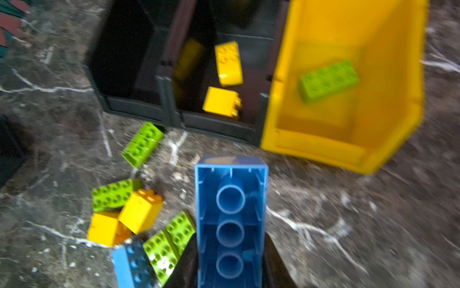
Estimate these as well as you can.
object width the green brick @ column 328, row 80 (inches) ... 1.4
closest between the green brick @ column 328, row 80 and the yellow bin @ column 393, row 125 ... yellow bin
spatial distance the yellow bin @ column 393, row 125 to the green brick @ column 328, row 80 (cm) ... 8.5
